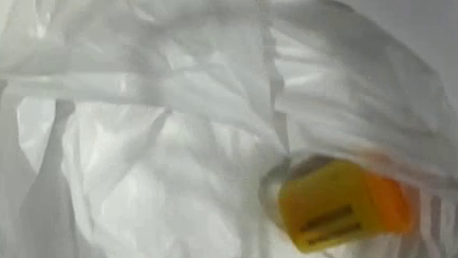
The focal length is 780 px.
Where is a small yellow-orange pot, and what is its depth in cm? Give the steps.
Pixel: (335, 208)
Opposite edges: (279, 213), (405, 189)
Size in the image = √((405 - 279)² + (213 - 189)²) = 128 px
Real size ≈ 6.6 cm
Distance = focal length × real size / size in the image = 780 × 6.6 / 128 = 40.2 cm
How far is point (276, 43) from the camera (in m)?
0.342
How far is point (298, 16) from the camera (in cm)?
36.2
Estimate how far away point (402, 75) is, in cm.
36.5
